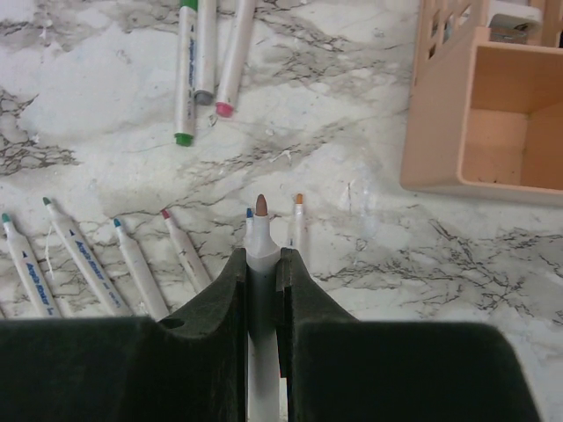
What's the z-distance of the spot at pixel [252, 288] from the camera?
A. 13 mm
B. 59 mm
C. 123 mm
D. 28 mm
C
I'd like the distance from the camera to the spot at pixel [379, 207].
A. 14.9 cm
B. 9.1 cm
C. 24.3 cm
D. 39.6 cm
C
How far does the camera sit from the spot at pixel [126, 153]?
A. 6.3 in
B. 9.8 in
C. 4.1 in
B
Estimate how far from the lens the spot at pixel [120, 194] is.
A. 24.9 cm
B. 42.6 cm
A
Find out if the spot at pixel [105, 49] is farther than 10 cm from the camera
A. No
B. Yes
B
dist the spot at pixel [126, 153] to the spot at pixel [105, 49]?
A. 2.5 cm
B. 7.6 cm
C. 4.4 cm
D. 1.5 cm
B
